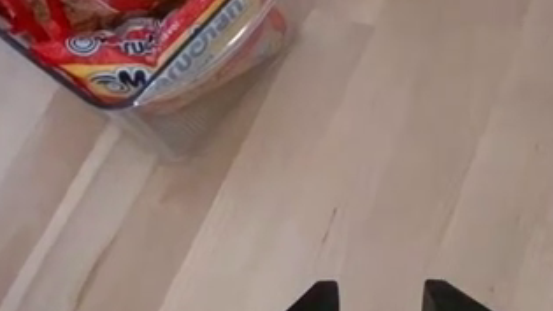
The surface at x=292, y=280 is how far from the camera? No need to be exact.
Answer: about 333 mm
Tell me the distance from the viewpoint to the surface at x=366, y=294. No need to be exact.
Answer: about 322 mm
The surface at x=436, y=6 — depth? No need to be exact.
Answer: about 394 mm
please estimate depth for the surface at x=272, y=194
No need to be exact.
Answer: about 358 mm
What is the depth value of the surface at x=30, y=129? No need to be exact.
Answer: about 406 mm
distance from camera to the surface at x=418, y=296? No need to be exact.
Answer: about 317 mm
